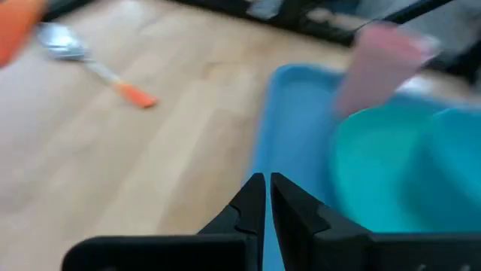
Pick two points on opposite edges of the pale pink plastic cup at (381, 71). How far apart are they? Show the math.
Actual span ~ 7.1 cm
Opposite edges: (355, 43), (397, 88)
Span in the image = sqrt((397 - 355)**2 + (88 - 43)**2) = 62 px
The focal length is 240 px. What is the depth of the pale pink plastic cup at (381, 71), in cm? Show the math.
Distance = focal length * actual span / span in the image = 240 * 7.1 / 62 = 27.5 cm
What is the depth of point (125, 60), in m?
0.354
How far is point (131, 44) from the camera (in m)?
0.383
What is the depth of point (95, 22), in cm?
41.0
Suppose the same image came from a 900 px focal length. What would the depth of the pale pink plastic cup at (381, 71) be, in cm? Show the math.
Distance = focal length * actual span / span in the image = 900 * 7.1 / 62 = 103.1 cm
